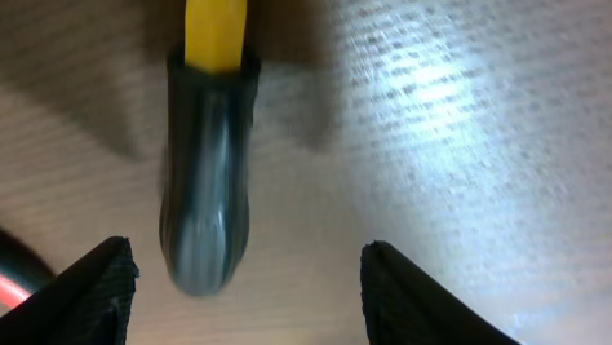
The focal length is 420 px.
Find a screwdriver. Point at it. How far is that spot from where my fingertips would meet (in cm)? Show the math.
Where the fingertips would meet: at (245, 261), depth ≈ 9.5 cm
Screwdriver: at (213, 69), depth ≈ 7.4 cm
Forward = object depth - fingertip depth = 7.4 - 9.5 = -2.1 cm
Right of the fingertips ≈ -0.5 cm
Down from the fingertips ≈ -4.1 cm
Distance = √(forward² + right² + down²) = √((-2.1)² + (-0.5)² + (-4.1)²) = 4.6 cm
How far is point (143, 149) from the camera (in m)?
0.109
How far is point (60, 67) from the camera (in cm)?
9.4
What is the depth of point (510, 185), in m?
0.114
